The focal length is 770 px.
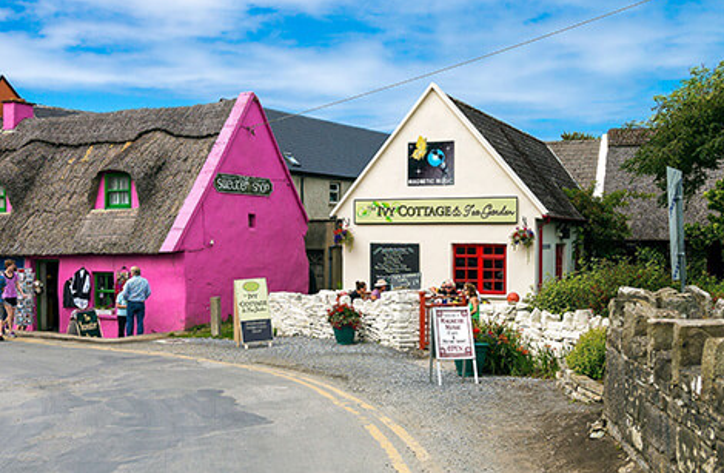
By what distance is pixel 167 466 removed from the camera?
7.98m

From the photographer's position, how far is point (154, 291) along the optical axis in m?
22.6

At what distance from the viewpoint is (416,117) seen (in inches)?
1035

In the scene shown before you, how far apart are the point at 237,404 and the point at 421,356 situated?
6379 mm

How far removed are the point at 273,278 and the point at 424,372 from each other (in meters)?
13.6

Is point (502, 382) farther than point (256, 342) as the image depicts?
No

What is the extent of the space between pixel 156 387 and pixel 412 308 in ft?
22.3

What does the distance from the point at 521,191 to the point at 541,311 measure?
10.1 metres

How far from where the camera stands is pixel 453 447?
8.81 metres

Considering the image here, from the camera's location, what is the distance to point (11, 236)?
24821mm

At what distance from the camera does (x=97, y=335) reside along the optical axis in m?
22.9

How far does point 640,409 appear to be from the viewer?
23.3 ft

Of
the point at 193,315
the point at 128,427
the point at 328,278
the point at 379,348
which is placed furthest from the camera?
the point at 328,278

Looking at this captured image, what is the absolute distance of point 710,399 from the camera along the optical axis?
5.32 m

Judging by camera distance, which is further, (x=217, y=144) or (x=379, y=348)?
(x=217, y=144)

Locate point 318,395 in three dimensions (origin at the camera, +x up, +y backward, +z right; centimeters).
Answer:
(-253, -1216, -70)

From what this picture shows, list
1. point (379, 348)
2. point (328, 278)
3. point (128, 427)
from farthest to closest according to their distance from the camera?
1. point (328, 278)
2. point (379, 348)
3. point (128, 427)

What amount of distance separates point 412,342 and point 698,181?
36.5ft

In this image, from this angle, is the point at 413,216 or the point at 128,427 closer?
the point at 128,427

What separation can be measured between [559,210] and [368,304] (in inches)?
387

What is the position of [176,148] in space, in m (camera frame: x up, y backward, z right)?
(2.85, -24.71, -6.03)

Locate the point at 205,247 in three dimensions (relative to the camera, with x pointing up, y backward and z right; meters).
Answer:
(-0.33, -23.07, -4.75)

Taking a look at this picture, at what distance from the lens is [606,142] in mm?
33454
